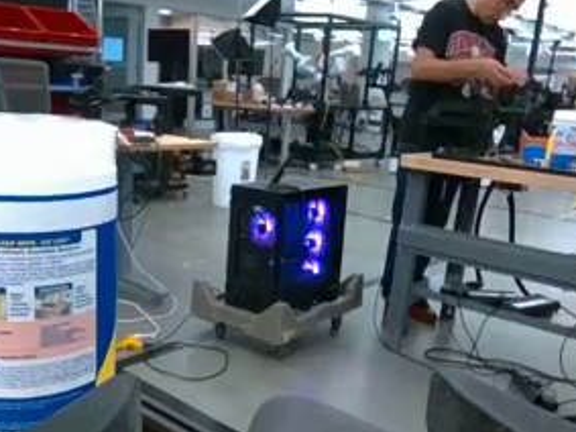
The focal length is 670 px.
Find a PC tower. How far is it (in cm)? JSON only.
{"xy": [285, 217], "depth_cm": 235.6}
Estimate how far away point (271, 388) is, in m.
2.360
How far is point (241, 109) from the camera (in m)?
4.844
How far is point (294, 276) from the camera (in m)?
2.487
